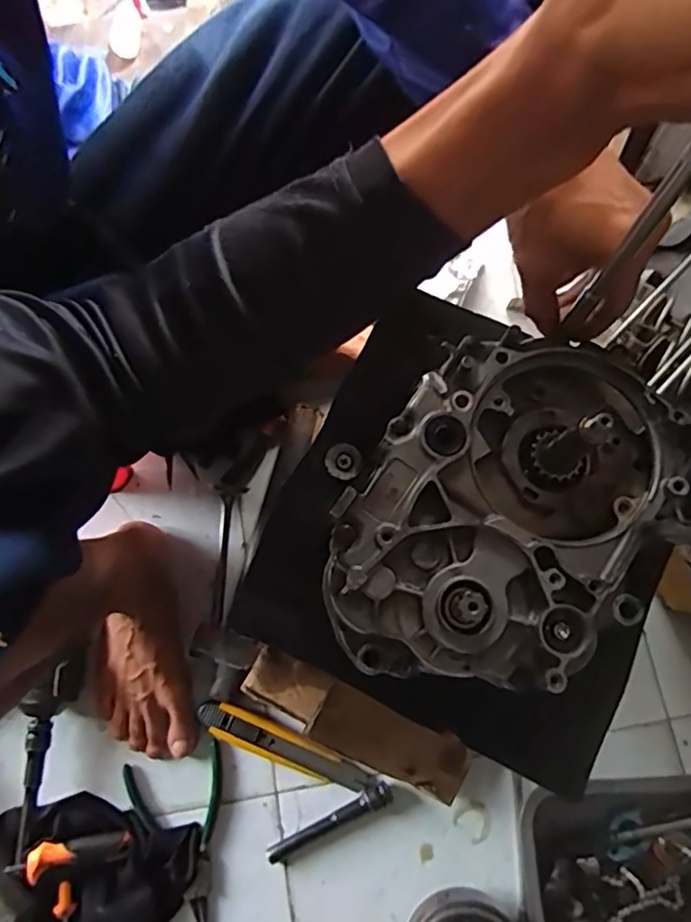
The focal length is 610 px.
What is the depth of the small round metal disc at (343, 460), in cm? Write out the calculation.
Edges: (342, 443), (343, 481)
Real span across the view ≈ 3.0 cm
Span in the image = √((343 − 342)² + (481 − 443)²) = 38 px
Distance from the camera = focal length × real span / span in the image = 610 × 3.0 / 38 = 48.2 cm
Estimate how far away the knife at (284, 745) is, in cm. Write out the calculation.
Edges: (197, 709), (370, 783)
Real span across the view ≈ 18.2 cm
Span in the image = √((370 − 197)² + (783 − 709)²) = 188 px
Distance from the camera = focal length × real span / span in the image = 610 × 18.2 / 188 = 59.1 cm
